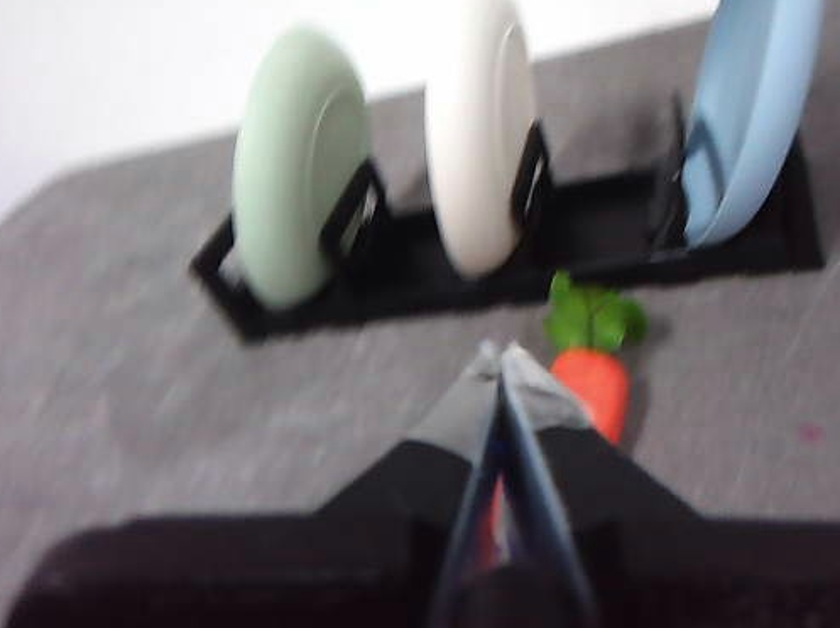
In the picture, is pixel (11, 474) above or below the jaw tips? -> Pixel (11, 474) appears below the jaw tips in the picture.
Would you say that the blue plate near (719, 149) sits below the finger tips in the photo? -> No.
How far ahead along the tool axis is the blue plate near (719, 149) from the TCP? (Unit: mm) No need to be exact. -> Approx. 351 mm.
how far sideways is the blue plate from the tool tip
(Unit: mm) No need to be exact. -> That's 138 mm to the right.
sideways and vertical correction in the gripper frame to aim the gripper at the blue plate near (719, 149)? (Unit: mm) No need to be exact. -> You'd move 138 mm to the right and 59 mm down.
